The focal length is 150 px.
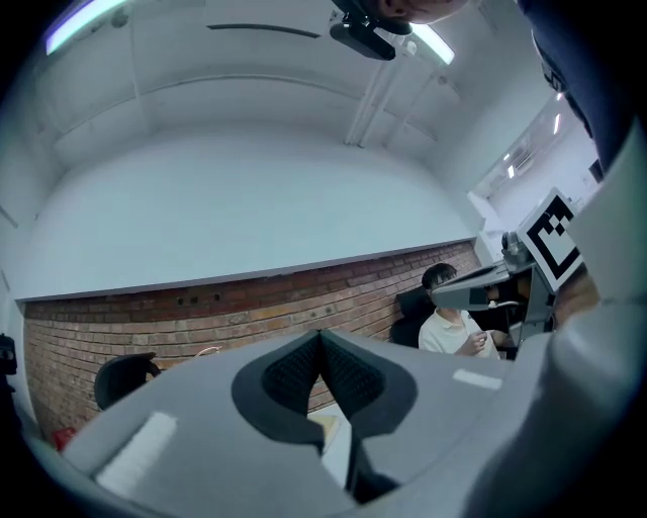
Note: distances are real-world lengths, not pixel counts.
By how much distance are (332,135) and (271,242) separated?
183.6 cm

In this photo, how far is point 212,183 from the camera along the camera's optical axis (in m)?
0.79

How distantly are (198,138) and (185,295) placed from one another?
145.9 cm

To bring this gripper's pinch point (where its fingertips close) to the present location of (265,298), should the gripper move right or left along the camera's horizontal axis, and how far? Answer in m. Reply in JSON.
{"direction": "left", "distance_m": 0.278}

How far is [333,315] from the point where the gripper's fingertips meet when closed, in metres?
0.72

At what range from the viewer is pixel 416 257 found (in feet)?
3.90

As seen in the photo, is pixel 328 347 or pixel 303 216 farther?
pixel 303 216

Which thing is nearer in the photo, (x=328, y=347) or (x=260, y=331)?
(x=328, y=347)

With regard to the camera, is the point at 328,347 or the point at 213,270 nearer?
the point at 328,347

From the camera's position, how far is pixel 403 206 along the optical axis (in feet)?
4.19

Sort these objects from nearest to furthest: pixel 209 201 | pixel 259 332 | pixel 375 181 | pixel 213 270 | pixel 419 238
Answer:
1. pixel 213 270
2. pixel 259 332
3. pixel 209 201
4. pixel 419 238
5. pixel 375 181

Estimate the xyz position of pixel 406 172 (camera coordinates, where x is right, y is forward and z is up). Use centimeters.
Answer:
(123.2, 182.1, 120.2)

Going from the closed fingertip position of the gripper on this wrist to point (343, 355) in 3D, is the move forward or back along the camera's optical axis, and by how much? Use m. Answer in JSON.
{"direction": "back", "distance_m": 0.033}

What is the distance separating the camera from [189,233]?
61.7cm

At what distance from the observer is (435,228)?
4.244ft

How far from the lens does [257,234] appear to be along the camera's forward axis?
0.72m

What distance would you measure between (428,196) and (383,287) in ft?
5.05

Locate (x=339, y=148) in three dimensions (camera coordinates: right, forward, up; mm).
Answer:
(224, 1532, 1260)

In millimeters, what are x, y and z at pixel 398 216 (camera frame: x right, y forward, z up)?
(661, 1168, 347)

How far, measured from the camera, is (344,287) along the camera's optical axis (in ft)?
2.85

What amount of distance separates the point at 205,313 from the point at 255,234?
1.497 ft

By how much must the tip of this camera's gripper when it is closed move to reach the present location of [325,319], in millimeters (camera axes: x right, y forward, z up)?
(19, 645, -267)

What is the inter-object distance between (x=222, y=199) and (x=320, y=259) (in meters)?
0.66

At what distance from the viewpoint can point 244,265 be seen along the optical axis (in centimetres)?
63.3

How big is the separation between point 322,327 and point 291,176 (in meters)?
1.01

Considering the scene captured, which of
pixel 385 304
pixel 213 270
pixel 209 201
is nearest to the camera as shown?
pixel 213 270

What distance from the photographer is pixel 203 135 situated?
3.356 ft
